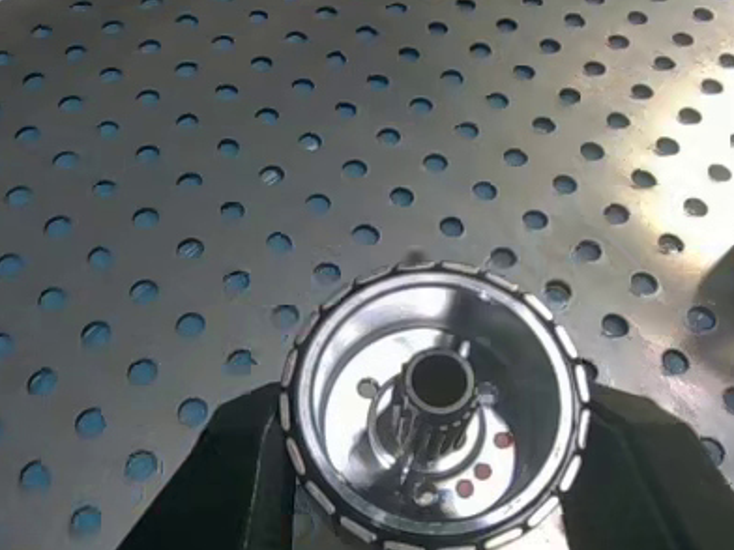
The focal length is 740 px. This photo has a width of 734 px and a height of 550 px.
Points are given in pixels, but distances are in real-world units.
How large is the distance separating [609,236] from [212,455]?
0.444 ft

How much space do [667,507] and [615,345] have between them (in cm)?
10.4

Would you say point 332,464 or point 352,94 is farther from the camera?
point 352,94

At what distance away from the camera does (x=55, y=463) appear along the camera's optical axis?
0.150 metres

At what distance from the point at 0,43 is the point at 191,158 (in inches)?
3.00

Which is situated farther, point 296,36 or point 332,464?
point 296,36

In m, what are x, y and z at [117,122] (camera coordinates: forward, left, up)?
(0.204, 0.068, 0.041)

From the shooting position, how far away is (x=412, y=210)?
0.190m

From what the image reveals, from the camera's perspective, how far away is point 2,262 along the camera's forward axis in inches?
7.01

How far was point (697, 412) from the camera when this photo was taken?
0.532 feet

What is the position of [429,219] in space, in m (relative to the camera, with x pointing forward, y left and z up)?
(0.189, -0.016, 0.014)

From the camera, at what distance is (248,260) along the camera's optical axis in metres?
0.180

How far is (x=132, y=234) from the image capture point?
18.3cm

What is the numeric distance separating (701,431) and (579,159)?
0.079 m

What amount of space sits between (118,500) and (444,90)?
14.0 centimetres

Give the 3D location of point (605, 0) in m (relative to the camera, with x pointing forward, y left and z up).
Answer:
(0.243, -0.075, 0.086)

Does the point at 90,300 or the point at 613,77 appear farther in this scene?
the point at 613,77

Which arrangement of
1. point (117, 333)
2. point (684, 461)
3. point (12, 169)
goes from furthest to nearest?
point (12, 169), point (117, 333), point (684, 461)

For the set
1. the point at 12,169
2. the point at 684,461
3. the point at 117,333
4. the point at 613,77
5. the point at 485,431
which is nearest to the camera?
the point at 684,461

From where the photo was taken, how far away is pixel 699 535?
0.067m

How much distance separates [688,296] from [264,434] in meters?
0.129

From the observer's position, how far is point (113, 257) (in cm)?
17.9

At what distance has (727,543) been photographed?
67 millimetres
